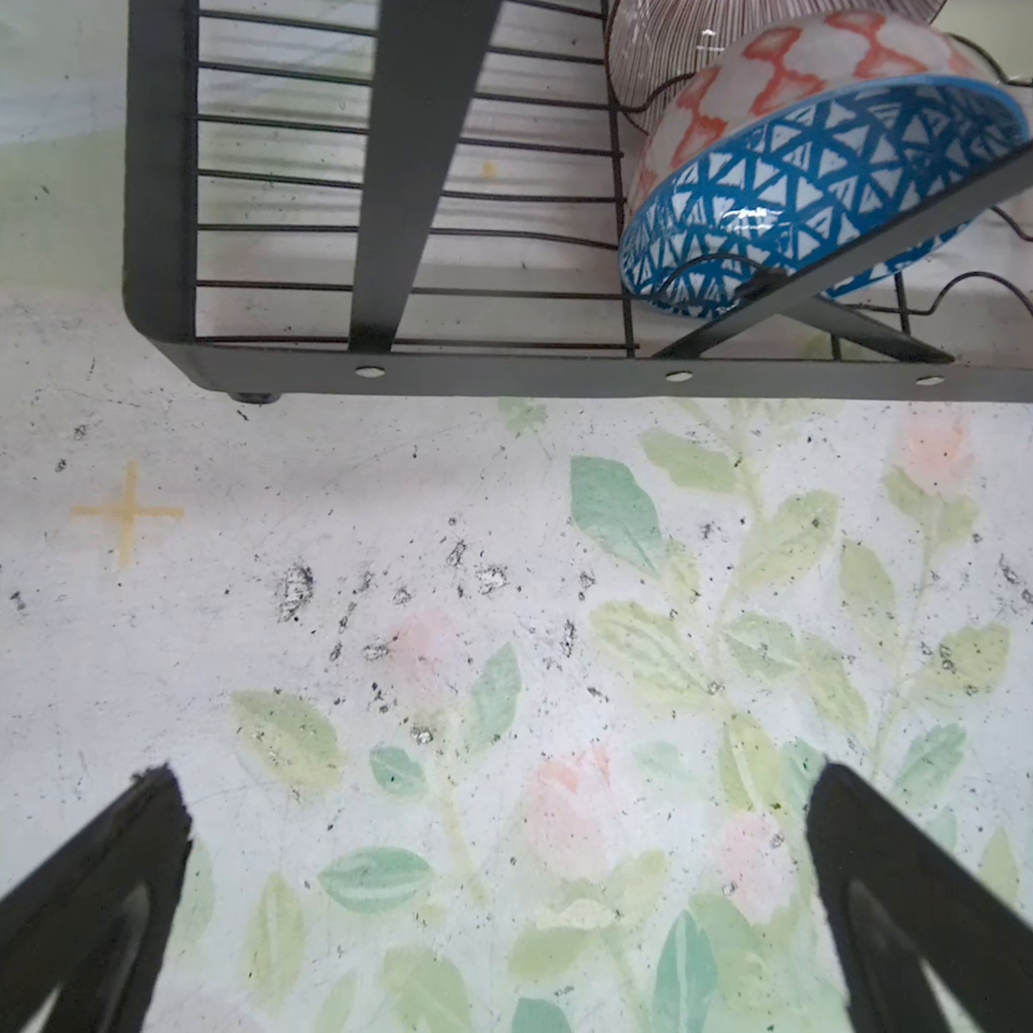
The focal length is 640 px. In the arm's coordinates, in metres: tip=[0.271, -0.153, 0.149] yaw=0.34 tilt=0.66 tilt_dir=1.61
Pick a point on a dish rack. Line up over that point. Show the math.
Dish rack: at (375, 215)
Going straight down, the gripper lands at: (411, 665)
Error right in the picture ~ -0.020 m
Error up in the picture ~ 0.088 m
Picture right, in the arm's axes = (cos(yaw), sin(yaw)) = (cos(0.34), sin(0.34)) = (0.943, 0.333)
Picture up, in the arm's axes = (-sin(yaw), cos(yaw)) = (-0.333, 0.943)
Move = error right * picture right + error up * picture up = -0.020 * (0.943, 0.333) + 0.088 * (-0.333, 0.943) = (-0.048, 0.076) m
Target = tip + move = (0.271, -0.153) + (-0.048, 0.076) = (0.223, -0.077) m
Length of the move = sqrt((-0.048)**2 + 0.076**2) = 0.090 m
Lined up to begin with (within 0.02 m)? 0.090 >= 0.02, so no
